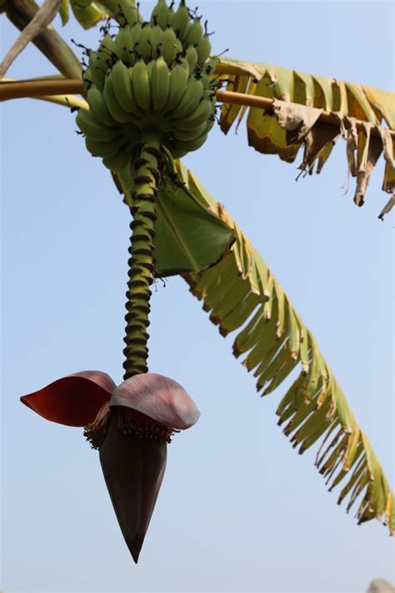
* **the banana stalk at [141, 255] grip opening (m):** 0.05
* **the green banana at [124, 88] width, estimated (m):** 0.03
